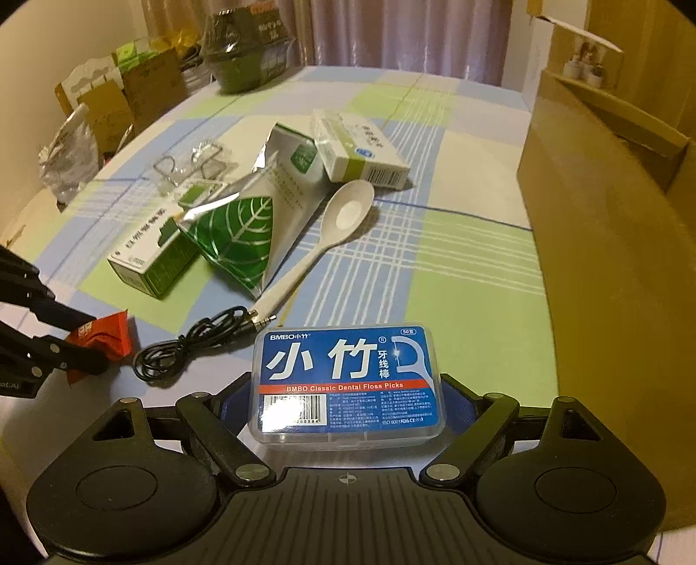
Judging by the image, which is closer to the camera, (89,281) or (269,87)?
(89,281)

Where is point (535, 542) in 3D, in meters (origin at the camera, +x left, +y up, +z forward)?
(-0.030, -0.039, 0.035)

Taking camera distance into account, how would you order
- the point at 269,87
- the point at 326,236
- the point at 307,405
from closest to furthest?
the point at 307,405 → the point at 326,236 → the point at 269,87

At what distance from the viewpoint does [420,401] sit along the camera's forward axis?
0.115 meters

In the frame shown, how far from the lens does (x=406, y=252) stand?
0.238 metres

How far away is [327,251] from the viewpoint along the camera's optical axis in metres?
0.242

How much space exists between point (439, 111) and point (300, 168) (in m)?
0.279

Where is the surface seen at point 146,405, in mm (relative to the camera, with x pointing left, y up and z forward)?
(127, -66, 171)

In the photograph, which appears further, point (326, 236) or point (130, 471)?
point (326, 236)

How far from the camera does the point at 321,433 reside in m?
0.109

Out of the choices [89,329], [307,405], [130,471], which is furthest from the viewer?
[89,329]

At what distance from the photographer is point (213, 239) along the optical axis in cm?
21.0

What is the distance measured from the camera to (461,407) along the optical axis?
104 mm

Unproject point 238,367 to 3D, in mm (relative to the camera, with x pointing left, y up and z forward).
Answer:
(65, -40, 188)

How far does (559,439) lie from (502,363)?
130 millimetres

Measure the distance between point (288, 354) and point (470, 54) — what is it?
1481mm

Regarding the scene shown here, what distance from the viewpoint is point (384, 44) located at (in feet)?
3.612

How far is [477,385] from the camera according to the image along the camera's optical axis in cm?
17.5

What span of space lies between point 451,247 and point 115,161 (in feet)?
1.642

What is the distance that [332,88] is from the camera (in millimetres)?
463

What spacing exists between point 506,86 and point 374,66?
0.591 meters

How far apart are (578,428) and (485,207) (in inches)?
9.57

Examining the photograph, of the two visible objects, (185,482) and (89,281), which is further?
(89,281)
